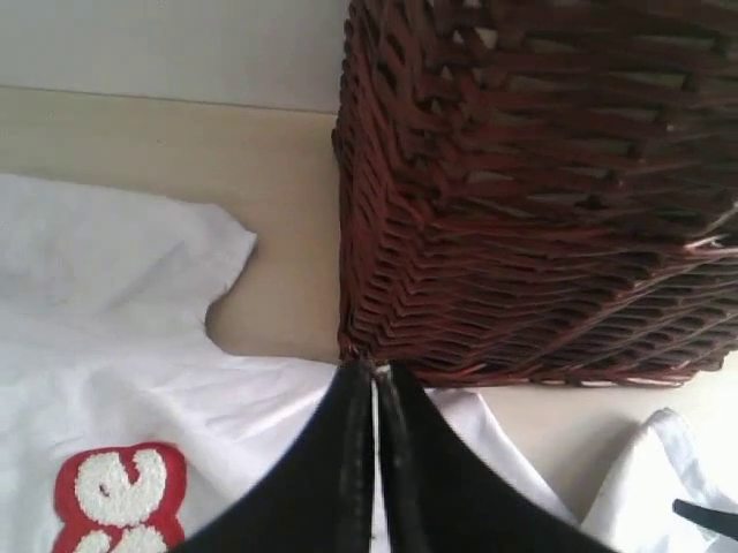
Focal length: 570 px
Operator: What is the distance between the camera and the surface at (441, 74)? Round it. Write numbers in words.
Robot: seventeen centimetres
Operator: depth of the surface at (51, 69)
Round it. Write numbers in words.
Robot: forty-five centimetres
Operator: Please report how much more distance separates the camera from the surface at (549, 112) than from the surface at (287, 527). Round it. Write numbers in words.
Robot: ten centimetres
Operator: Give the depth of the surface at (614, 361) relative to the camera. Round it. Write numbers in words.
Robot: thirty-eight centimetres
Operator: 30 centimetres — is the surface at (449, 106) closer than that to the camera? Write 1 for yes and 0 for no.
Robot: 1
